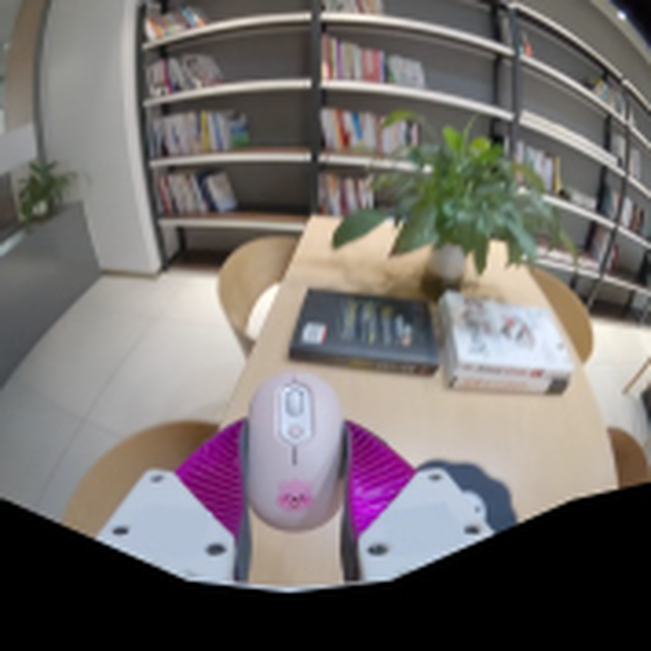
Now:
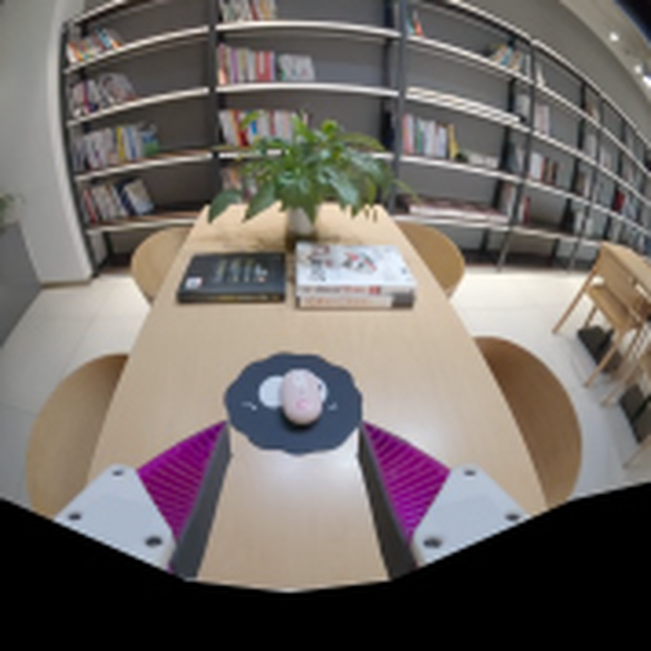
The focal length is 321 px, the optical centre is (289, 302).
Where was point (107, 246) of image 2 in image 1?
[181, 240]
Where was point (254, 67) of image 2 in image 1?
[361, 65]
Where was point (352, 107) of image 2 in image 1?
[462, 124]
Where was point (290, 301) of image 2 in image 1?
[440, 376]
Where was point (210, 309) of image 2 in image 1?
[335, 375]
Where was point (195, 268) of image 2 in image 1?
[312, 309]
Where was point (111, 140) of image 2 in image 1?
[194, 126]
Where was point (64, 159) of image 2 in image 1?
[138, 140]
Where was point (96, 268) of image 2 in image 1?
[166, 262]
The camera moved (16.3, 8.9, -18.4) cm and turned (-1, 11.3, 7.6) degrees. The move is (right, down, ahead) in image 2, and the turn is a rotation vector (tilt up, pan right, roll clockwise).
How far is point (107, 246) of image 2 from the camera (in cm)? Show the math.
Match in image 1: (181, 240)
Lens distortion: too large to triangulate
Depth ≈ 248.5 cm
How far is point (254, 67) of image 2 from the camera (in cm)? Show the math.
Match in image 1: (361, 65)
Lens distortion: too large to triangulate
Depth ≈ 155.1 cm
